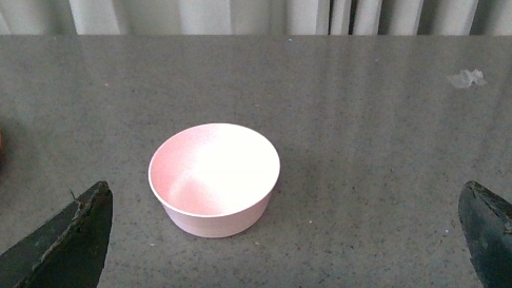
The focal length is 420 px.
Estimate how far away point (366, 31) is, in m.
0.705
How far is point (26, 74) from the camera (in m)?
0.608
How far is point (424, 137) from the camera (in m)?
0.488
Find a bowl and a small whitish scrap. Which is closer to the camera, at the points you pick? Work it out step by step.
Bowl: at (214, 172), depth ≈ 43.9 cm
Small whitish scrap: at (463, 80), depth ≈ 59.7 cm
Comparison: 43.9 < 59.7
Answer: bowl
